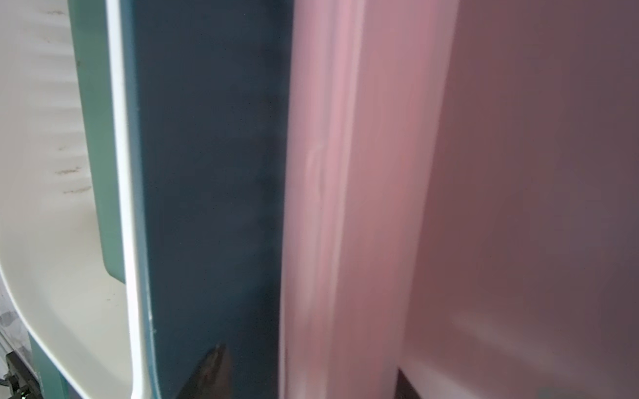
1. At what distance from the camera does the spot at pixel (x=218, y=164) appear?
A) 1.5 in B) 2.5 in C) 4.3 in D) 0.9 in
C
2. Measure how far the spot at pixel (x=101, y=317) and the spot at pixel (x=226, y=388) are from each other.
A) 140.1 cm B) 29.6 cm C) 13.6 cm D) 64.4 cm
C
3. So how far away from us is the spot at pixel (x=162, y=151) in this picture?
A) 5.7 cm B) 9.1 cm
B
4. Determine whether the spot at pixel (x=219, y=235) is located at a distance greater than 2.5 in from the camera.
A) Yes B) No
A
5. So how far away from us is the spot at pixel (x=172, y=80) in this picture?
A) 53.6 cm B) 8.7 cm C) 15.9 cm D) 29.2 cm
B
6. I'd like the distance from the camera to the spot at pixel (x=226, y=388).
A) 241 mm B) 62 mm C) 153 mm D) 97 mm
D
